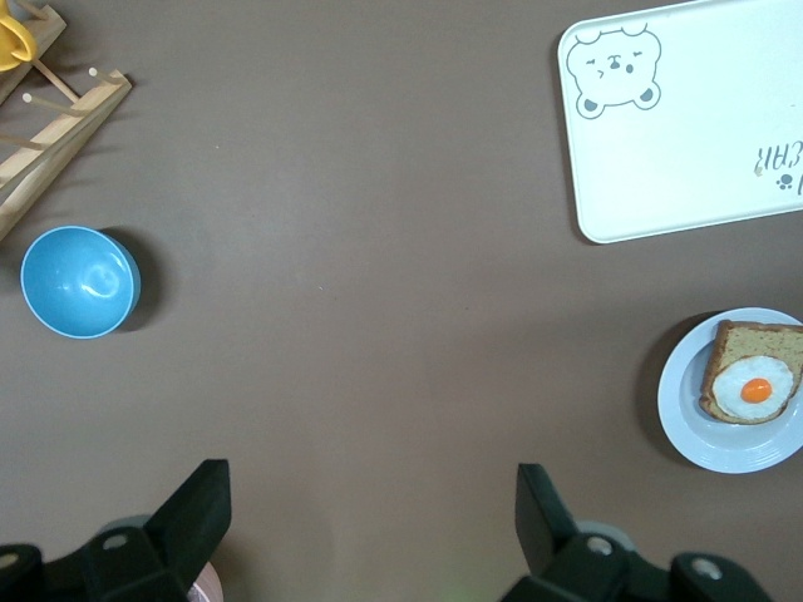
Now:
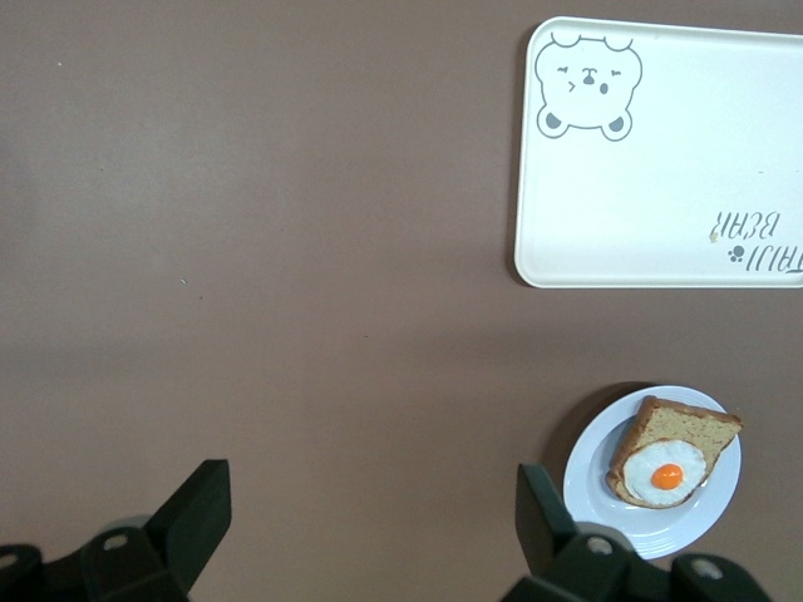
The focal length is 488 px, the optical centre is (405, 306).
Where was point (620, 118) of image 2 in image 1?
[649, 89]
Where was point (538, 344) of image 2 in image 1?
[613, 292]
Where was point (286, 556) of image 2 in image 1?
[430, 501]
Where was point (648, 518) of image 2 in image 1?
[746, 434]
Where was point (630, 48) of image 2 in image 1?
[646, 30]
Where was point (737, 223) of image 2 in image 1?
[779, 155]
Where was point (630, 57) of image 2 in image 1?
[647, 37]
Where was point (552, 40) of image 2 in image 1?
[577, 41]
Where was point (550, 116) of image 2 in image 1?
[587, 101]
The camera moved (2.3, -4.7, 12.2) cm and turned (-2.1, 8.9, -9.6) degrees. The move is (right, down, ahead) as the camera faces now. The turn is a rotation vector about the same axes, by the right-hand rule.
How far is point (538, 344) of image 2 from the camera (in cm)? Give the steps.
Same point in image 1: (613, 292)
Lens distortion: small
Corrected for the turn = (613, 292) rotated by (2.1, -8.9, 9.6) degrees = (530, 302)
Shift in y = 302 - 344 = -42 px
Pixels from centre = 302 - 306 = -4 px
Depth = (focal length * move down - pixels from centre * move ahead) / shift = (488 * (-4.7) - (-4) * 12.2) / (-42) = (-2293.6 - (-48.8)) / (-42) = -2244.8 / (-42) = 53.4 cm
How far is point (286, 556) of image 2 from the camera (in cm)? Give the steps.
Same point in image 1: (430, 501)
Lens distortion: small
Corrected for the turn = (430, 501) rotated by (2.1, -8.9, 9.6) degrees = (323, 477)
Shift in y = 477 - 556 = -79 px
Pixels from centre = 477 - 306 = 171 px
Depth = (focal length * move down - pixels from centre * move ahead) / shift = (488 * (-4.7) - 171 * 12.2) / (-79) = (-2293.6 - 2086.2) / (-79) = -4379.8 / (-79) = 55.4 cm
